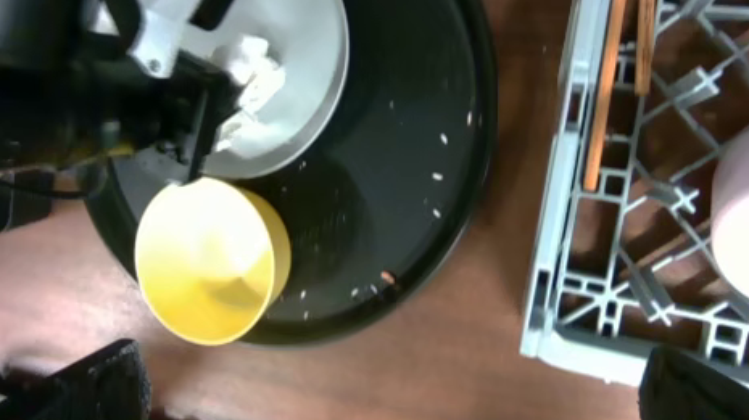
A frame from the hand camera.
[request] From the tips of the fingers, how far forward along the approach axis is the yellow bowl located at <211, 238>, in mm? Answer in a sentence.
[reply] The approach depth from the fingertips to the yellow bowl located at <211, 238> is about 291 mm.
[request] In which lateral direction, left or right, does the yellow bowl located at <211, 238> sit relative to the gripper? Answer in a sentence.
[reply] The yellow bowl located at <211, 238> is positioned to the gripper's left.
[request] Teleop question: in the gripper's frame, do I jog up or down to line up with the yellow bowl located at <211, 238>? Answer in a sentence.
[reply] For pointing at the yellow bowl located at <211, 238>, the required vertical shift in the end effector's frame is down.
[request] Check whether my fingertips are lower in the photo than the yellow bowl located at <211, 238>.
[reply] Yes.
